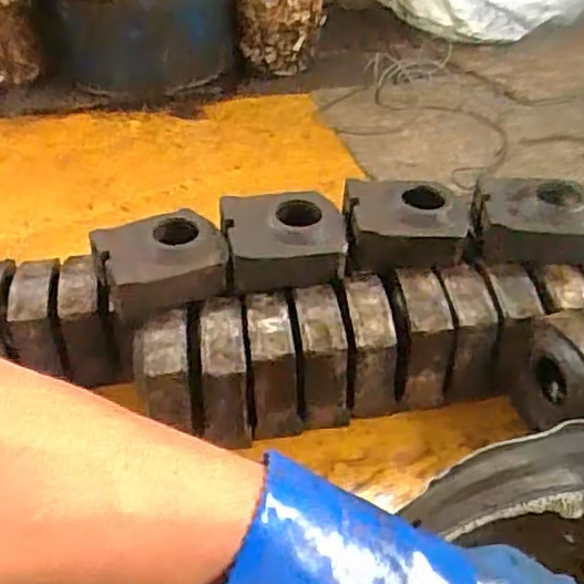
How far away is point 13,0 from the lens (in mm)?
2007

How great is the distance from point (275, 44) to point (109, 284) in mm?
1450

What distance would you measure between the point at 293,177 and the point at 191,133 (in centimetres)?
37.3

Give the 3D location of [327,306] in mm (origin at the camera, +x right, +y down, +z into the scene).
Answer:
(53, 20, 1042)

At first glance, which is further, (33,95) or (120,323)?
(33,95)

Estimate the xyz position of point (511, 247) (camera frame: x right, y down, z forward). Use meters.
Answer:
(0.348, -0.071, 1.100)

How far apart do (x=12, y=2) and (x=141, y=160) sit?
73.4 cm

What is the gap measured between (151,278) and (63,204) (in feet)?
2.397

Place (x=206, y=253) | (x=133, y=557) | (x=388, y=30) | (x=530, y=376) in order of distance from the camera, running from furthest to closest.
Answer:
(x=388, y=30) → (x=530, y=376) → (x=206, y=253) → (x=133, y=557)

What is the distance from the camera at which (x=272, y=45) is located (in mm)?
2221

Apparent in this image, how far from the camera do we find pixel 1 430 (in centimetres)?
27.5

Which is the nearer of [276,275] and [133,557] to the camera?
[133,557]

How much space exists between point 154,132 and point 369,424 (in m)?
1.209

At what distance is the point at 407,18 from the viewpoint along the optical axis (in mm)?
2615

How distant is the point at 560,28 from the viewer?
250.8cm

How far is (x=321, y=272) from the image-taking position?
40.96 inches

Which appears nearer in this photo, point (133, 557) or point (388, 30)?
point (133, 557)

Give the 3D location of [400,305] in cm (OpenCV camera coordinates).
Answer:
(16.3, 1.9, 104.5)

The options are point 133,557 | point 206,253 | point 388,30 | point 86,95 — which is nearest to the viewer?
point 133,557

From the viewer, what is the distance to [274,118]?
2104mm

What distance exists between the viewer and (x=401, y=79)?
2024 mm

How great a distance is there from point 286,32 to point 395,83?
42.4cm

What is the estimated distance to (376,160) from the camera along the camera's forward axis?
185.9cm
